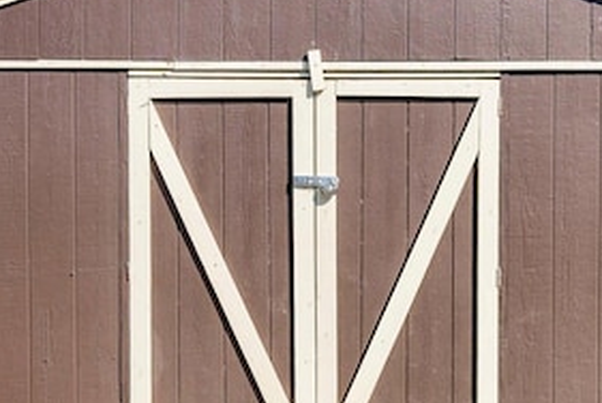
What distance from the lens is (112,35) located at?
12.9 feet

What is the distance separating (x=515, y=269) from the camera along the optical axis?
12.8 feet

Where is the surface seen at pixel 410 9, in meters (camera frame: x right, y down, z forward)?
(0.54, -0.95, 3.93)

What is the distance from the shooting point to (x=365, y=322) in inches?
154

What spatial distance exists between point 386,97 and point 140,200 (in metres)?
1.32

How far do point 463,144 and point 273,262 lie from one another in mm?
1110

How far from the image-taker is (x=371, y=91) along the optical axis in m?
3.90

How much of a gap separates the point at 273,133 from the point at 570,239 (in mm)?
1570

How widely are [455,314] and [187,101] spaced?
66.8 inches

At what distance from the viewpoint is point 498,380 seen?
387 centimetres

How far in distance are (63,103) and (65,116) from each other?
6 cm

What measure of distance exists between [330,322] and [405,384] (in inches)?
19.2

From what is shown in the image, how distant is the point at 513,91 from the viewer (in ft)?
12.8

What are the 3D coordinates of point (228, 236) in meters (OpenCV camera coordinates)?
(-0.36, 0.18, 3.93)

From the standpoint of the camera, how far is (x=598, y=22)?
12.7ft

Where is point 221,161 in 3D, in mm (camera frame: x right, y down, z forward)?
(-392, -196, 3932)

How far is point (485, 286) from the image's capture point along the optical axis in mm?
3868

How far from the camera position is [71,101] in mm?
3939
